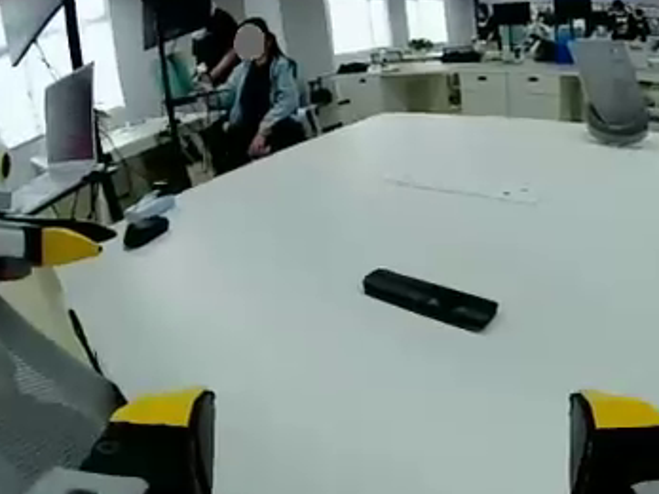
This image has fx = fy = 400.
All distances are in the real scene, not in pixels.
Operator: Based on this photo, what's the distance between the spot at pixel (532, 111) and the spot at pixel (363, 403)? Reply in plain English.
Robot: Straight-line distance, the spot at pixel (532, 111) to the spot at pixel (363, 403): 266.4 cm.
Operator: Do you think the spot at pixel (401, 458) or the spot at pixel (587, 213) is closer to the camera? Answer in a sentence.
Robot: Of the spot at pixel (401, 458) and the spot at pixel (587, 213), the shallower in depth is the spot at pixel (401, 458).
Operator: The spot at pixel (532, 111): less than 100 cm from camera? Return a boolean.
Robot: false
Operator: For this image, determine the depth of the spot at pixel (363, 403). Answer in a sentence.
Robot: From the lens, the spot at pixel (363, 403) is about 30.8 cm away.
